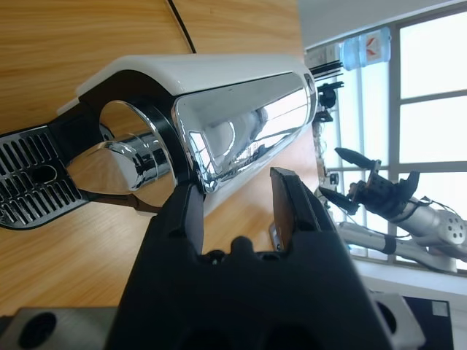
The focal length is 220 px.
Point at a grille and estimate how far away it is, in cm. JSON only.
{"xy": [38, 189], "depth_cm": 19.7}
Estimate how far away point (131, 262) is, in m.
0.297
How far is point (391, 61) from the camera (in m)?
1.729
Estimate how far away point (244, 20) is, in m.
0.497
